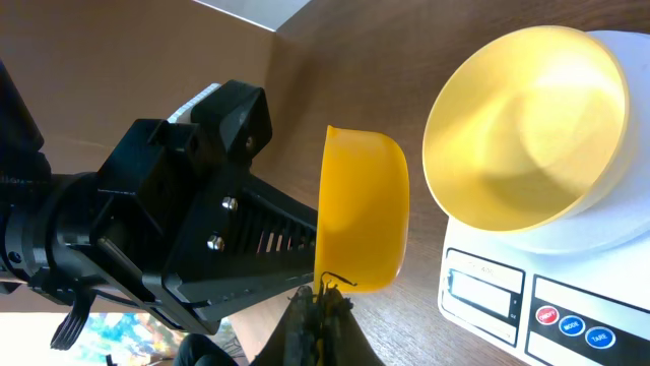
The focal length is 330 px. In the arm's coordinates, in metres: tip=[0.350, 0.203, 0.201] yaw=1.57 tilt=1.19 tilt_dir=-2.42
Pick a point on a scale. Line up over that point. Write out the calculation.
Scale: at (544, 290)
Where the gripper would land: (608, 303)
Gap right in the image ≈ -0.033 m
Gap up in the image ≈ 0.008 m
Image right, in the arm's axes = (cos(yaw), sin(yaw)) = (cos(1.57), sin(1.57)) = (0.001, 1.000)
Image up, in the arm's axes = (-sin(yaw), cos(yaw)) = (-1.000, 0.001)
Move = gap right × image right + gap up × image up = -0.033 × (0.001, 1.000) + 0.008 × (-1.000, 0.001) = (-0.008, -0.033) m
New position = tip + move = (0.350, 0.203) + (-0.008, -0.033) = (0.342, 0.170) m
Length of the move = √((-0.008)² + (-0.033)²) = 0.034 m
Lined up before the move (within 0.02 m)? 0.034 ≥ 0.02, so no
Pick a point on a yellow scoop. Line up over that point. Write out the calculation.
Yellow scoop: at (362, 230)
Where the gripper would land: (608, 303)
Gap right in the image ≈ -0.007 m
Gap up in the image ≈ 0.025 m
Image right, in the arm's axes = (cos(yaw), sin(yaw)) = (cos(1.57), sin(1.57)) = (0.001, 1.000)
Image up, in the arm's axes = (-sin(yaw), cos(yaw)) = (-1.000, 0.001)
Move = gap right × image right + gap up × image up = -0.007 × (0.001, 1.000) + 0.025 × (-1.000, 0.001) = (-0.025, -0.007) m
New position = tip + move = (0.350, 0.203) + (-0.025, -0.007) = (0.325, 0.196) m
Length of the move = √((-0.025)² + (-0.007)²) = 0.026 m
Lined up before the move (within 0.02 m)? 0.026 ≥ 0.02, so no
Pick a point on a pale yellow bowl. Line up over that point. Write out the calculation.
Pale yellow bowl: at (529, 133)
Where the gripper would land: (608, 303)
Gap right in the image ≈ -0.011 m
Gap up in the image ≈ 0.107 m
Image right, in the arm's axes = (cos(yaw), sin(yaw)) = (cos(1.57), sin(1.57)) = (0.001, 1.000)
Image up, in the arm's axes = (-sin(yaw), cos(yaw)) = (-1.000, 0.001)
Move = gap right × image right + gap up × image up = -0.011 × (0.001, 1.000) + 0.107 × (-1.000, 0.001) = (-0.107, -0.011) m
New position = tip + move = (0.350, 0.203) + (-0.107, -0.011) = (0.243, 0.192) m
Length of the move = √((-0.107)² + (-0.011)²) = 0.108 m
Lined up before the move (within 0.02 m)? 0.108 ≥ 0.02, so no
